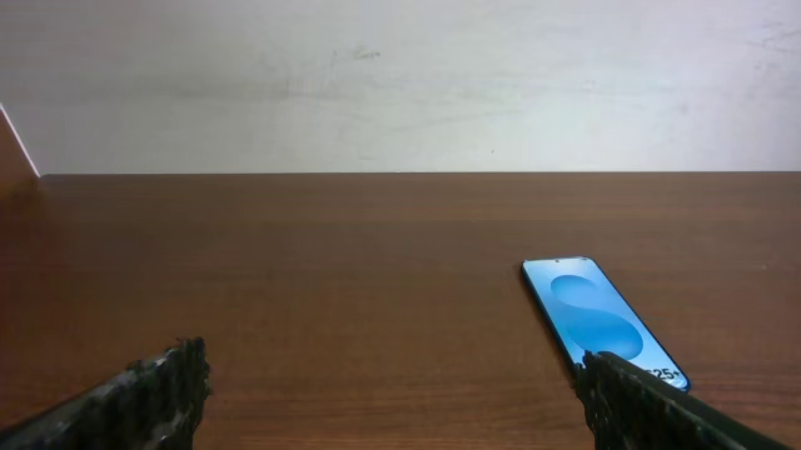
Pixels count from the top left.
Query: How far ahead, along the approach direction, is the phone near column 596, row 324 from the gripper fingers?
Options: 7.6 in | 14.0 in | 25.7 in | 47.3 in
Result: 7.6 in
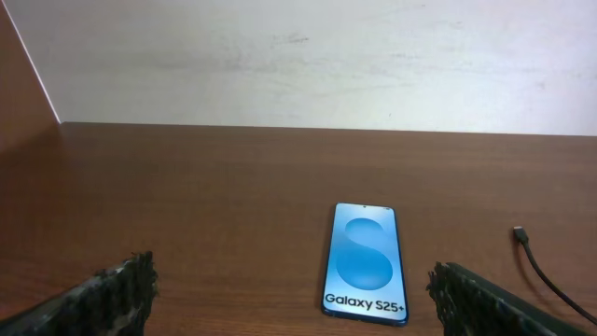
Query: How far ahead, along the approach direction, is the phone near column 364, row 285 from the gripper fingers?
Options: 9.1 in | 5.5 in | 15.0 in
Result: 5.5 in
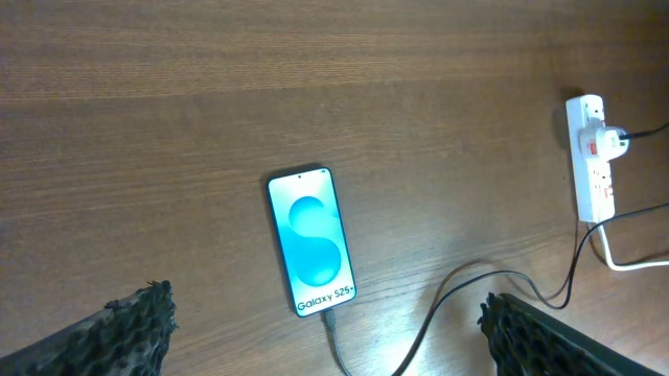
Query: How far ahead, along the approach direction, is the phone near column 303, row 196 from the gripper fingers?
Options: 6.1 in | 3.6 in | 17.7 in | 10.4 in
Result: 10.4 in
